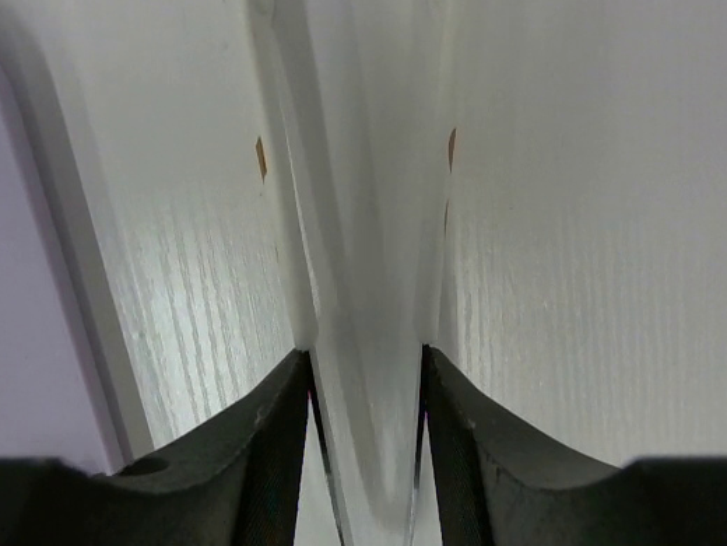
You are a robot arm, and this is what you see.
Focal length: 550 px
[INFO] excess range of the spot at [108, 437] relative to the spot at [407, 235]: 1 inch
